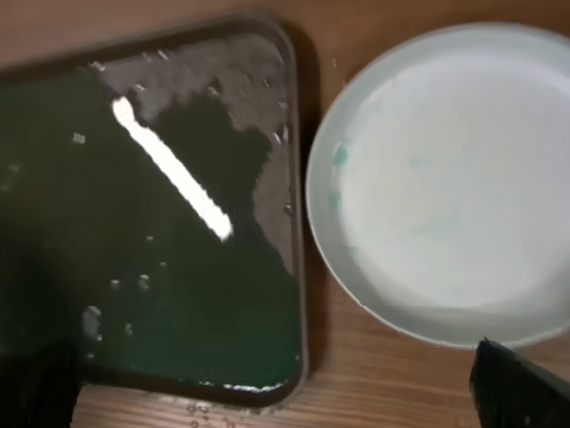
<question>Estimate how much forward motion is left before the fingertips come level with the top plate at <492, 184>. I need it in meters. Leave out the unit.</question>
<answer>0.168</answer>
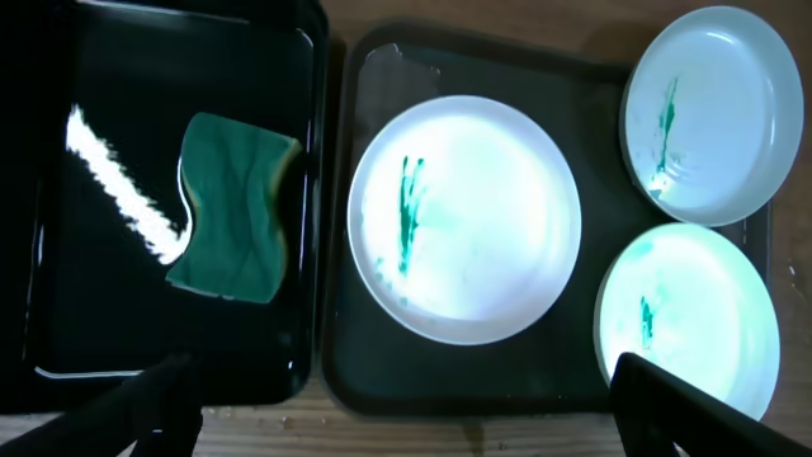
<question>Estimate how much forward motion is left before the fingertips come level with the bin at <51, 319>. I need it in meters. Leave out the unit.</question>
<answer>0.137</answer>
